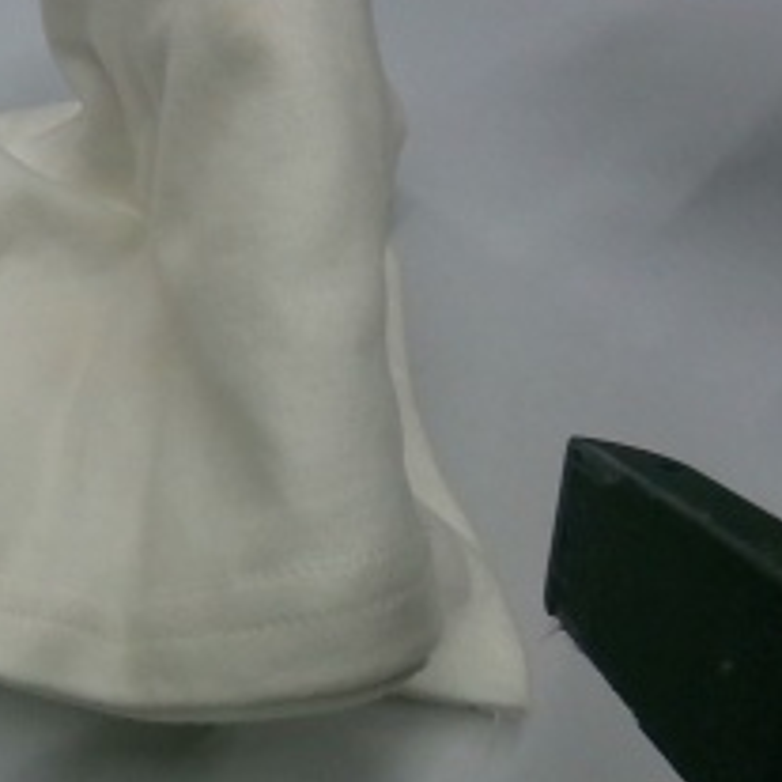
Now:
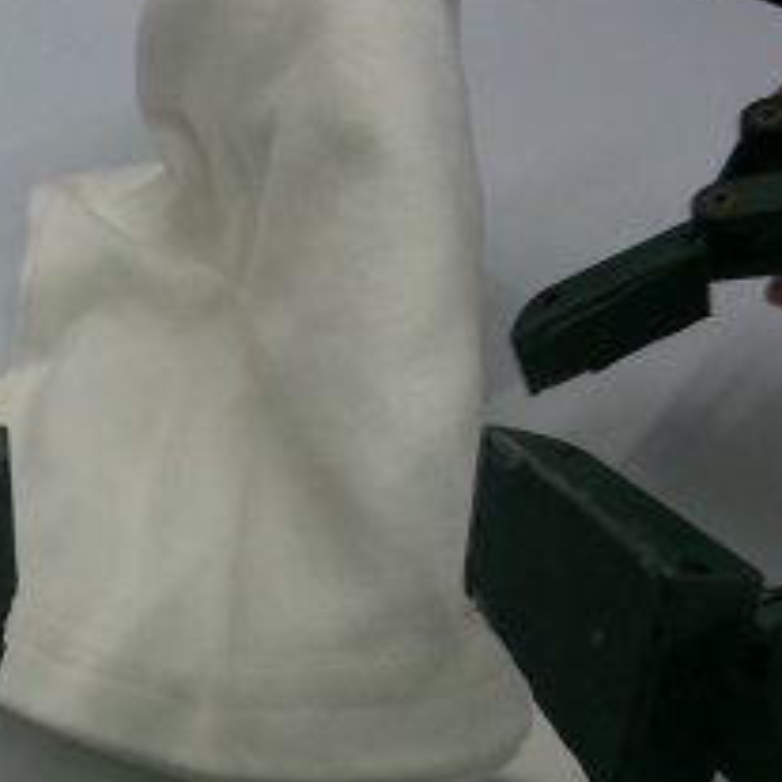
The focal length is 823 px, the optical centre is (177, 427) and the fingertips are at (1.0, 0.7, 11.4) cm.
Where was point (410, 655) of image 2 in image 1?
[313, 571]
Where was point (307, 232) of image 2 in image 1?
[203, 152]
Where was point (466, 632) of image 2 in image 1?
[369, 545]
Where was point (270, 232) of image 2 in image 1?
[169, 155]
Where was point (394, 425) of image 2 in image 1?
[290, 340]
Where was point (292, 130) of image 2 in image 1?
[185, 46]
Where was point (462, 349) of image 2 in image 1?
[361, 262]
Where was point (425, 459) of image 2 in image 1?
[321, 373]
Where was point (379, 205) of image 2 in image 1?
[271, 119]
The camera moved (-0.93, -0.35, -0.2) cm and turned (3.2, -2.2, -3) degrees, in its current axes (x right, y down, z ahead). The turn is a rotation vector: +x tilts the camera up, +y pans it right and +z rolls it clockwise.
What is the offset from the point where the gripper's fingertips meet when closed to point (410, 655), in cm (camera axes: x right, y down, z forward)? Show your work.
In image 1: (313, 571)
Lens distortion: small
With the camera's turn undone = (313, 571) rotated by (-3.2, 2.2, 3) degrees = (338, 628)
Shift in x = 338 - 410 = -72 px
Pixels from centre = 338 - 177 = 161 px
Depth = (focal length × move right - pixels from centre × move ahead) / shift = (823 × (-0.93) - 161 × (-0.2)) / (-72) = (-765.39 - (-32.2)) / (-72) = -733.19 / (-72) = 10.2 cm
Right of the camera = (x - centre x) × depth / focal length = (410 - 177) × 10.2 / 823 = 2.9 cm
Down from the camera = (y - centre y) × depth / focal length = (655 - 427) × 10.2 / 823 = 2.8 cm
From the fingertips = (right, down, depth) - fingertips = (2.9, 2.8, 10.2) - (1.0, 0.7, 11.4) = (1.9, 2.1, -1.2) cm
Is that point where the fingertips would close? maybe
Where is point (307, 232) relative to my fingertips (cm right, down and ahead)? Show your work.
In image 1: (203, 152)
Lens distortion: small
With the camera's turn undone = (203, 152) rotated by (-3.2, 2.2, 3) degrees = (247, 204)
Shift in x = 247 - 307 = -60 px
Pixels from centre = 247 - 177 = 70 px
Depth = (focal length × move right - pixels from centre × move ahead) / shift = (823 × (-0.93) - 70 × (-0.2)) / (-60) = (-765.39 - (-14)) / (-60) = -751.39 / (-60) = 12.5 cm
Right of the camera = (x - centre x) × depth / focal length = (307 - 177) × 12.5 / 823 = 2.0 cm
Down from the camera = (y - centre y) × depth / focal length = (232 - 427) × 12.5 / 823 = -3.0 cm
From the fingertips = (right, down, depth) - fingertips = (2.0, -3.0, 12.5) - (1.0, 0.7, 11.4) = (1.0, -3.7, 1.1) cm
Is that point where the fingertips would close? no
